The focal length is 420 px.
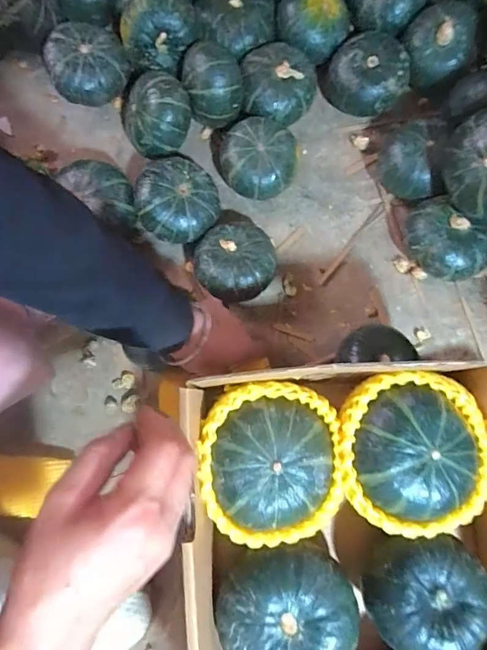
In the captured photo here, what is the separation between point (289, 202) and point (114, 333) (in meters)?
0.308

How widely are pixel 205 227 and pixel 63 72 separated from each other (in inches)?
10.36

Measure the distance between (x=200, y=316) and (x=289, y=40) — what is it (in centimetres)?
37.9

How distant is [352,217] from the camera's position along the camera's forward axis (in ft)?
1.786

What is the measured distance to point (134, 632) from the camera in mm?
434

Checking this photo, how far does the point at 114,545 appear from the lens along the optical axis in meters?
0.205

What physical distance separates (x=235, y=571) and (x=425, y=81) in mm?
595

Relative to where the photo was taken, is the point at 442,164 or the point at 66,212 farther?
the point at 442,164

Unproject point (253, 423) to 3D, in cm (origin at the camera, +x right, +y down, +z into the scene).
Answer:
(0.8, 7.9, 33.9)

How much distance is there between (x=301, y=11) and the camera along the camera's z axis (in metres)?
0.518

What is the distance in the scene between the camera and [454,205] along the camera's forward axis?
18.42 inches

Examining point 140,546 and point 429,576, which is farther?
point 429,576

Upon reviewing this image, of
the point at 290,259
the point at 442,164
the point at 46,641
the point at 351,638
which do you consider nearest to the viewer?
the point at 46,641

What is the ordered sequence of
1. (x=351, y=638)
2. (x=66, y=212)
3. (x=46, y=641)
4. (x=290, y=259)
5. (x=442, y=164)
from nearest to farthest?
(x=46, y=641) → (x=66, y=212) → (x=351, y=638) → (x=442, y=164) → (x=290, y=259)

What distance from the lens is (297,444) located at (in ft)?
1.102

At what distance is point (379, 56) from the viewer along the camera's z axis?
1.672ft

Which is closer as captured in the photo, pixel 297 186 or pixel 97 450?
pixel 97 450

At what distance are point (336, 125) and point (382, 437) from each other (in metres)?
0.428

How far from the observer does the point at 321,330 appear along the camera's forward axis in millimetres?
512

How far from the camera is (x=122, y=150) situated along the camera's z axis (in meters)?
0.562

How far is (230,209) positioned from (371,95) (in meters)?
0.221

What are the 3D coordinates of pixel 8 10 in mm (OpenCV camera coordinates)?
(-281, -375, 504)

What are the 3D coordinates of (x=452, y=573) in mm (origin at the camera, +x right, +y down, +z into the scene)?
(158, 188, 320)
